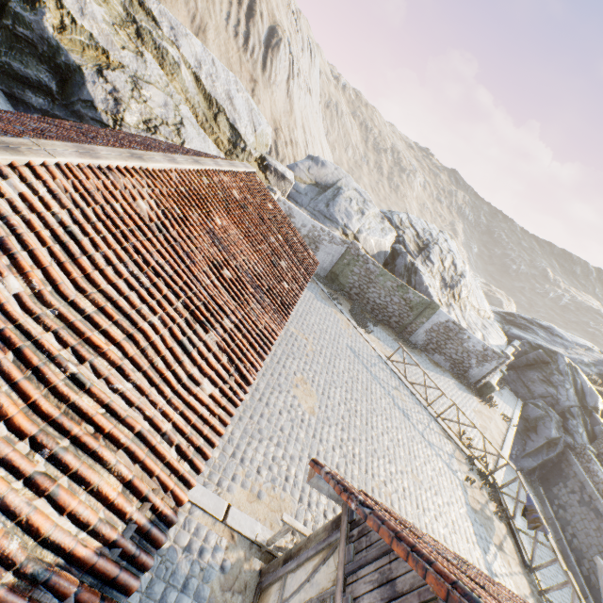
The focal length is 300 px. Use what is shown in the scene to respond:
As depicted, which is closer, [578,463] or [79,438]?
[79,438]

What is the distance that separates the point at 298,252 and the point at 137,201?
6017mm

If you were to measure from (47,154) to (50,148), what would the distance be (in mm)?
188

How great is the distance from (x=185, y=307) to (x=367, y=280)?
16007 mm

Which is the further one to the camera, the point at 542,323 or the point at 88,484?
the point at 542,323

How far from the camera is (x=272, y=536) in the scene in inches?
235

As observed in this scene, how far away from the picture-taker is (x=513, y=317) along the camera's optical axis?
3650cm

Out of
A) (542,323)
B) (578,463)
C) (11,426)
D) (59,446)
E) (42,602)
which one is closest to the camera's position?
(42,602)

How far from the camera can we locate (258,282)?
22.9 feet

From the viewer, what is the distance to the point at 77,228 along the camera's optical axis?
387 cm

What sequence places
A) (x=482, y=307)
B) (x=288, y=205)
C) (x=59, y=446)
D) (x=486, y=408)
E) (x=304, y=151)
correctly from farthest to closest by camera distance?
(x=304, y=151) > (x=482, y=307) > (x=486, y=408) > (x=288, y=205) > (x=59, y=446)

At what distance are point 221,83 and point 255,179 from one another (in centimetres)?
893

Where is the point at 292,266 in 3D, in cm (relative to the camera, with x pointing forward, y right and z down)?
(943, -28, -111)

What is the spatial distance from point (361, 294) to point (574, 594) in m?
14.8

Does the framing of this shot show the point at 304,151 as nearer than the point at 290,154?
No

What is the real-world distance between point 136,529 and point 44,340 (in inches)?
77.4

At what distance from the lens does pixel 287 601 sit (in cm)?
458

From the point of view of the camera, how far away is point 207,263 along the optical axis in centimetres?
574

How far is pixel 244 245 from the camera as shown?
737 centimetres

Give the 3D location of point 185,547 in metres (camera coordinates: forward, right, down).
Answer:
(5.45, -2.10, 4.45)

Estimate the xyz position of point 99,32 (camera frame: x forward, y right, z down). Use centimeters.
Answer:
(1103, -739, -984)

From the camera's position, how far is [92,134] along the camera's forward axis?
7.00 m

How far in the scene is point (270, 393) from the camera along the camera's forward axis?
376 inches
